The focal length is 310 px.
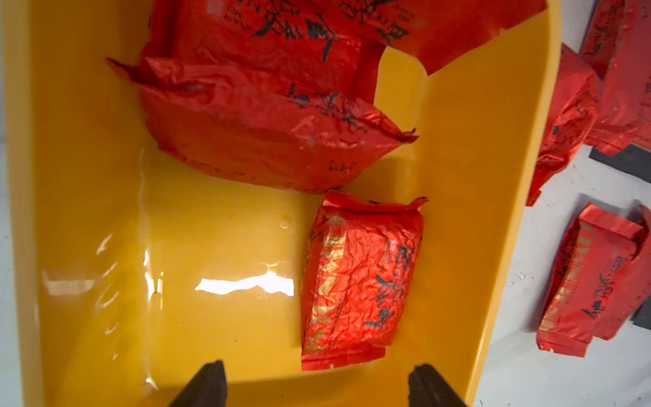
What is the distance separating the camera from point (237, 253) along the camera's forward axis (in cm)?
16.1

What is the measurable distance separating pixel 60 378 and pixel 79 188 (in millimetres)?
57

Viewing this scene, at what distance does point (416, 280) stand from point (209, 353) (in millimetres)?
119

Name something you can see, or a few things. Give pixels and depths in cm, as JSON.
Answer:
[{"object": "storage box", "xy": [87, 181], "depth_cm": 10.4}, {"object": "single sachet", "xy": [358, 277], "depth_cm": 15.5}]

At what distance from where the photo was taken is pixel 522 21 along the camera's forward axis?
0.116 m

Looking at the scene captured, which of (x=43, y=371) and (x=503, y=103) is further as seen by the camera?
(x=503, y=103)

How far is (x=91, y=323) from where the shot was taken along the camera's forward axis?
11.4 cm

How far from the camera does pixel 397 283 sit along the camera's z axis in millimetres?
161

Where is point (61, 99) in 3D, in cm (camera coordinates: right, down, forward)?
(-7.4, -2.7, 8.7)

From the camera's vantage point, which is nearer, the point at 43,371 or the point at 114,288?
the point at 43,371

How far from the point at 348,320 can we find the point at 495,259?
7.7 cm

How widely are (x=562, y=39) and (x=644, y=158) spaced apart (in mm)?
120

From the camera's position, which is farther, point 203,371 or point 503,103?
point 503,103

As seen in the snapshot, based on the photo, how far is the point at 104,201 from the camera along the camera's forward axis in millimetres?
118

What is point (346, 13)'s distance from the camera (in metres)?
0.125

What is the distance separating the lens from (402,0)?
0.116m

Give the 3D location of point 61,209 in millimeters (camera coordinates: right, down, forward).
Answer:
(-78, 2, 91)

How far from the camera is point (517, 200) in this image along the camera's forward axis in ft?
0.405
